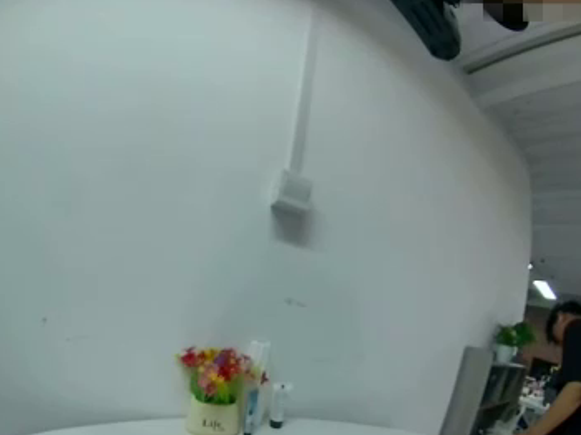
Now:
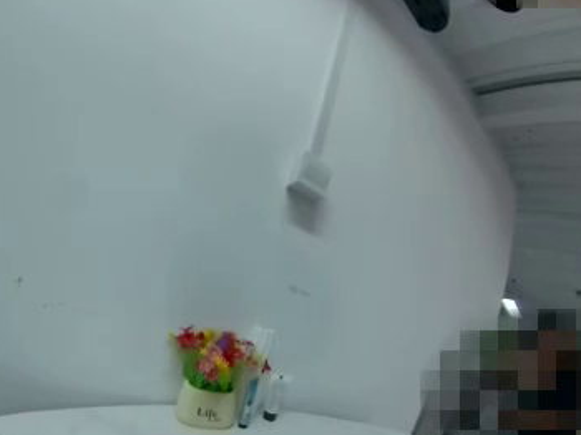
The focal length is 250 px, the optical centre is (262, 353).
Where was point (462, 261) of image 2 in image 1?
[473, 250]
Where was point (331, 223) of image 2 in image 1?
[323, 234]
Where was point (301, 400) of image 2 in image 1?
[304, 407]
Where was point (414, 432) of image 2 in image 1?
[438, 431]
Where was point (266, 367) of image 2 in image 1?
[264, 379]
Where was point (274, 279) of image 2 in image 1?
[269, 295]
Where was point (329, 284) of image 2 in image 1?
[326, 293]
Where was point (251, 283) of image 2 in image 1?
[246, 301]
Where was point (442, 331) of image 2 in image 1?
[459, 327]
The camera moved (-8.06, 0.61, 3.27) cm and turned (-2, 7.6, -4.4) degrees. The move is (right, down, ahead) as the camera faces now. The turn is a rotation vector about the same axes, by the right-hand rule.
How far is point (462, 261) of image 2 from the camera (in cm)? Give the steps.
Same point in image 1: (473, 250)
Lens distortion: too large to triangulate
Depth by eye ≈ 99.9 cm
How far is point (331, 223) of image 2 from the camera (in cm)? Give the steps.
Same point in image 1: (323, 234)
Lens distortion: too large to triangulate
Depth by eye ≈ 60.1 cm
